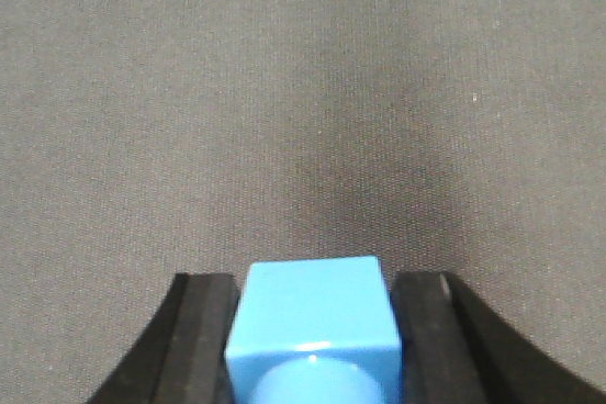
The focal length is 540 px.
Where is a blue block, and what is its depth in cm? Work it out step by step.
Position in the image: (314, 348)
Edges: (225, 352), (400, 352)
Span in pixels = 400 - 225 = 175 px
Actual span ≈ 2.7 cm
Distance from the camera = focal length × actual span / span in pixels = 540 × 2.7 / 175 = 8.3 cm
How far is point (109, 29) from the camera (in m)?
0.354
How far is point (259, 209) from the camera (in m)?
0.311
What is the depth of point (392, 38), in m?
0.333
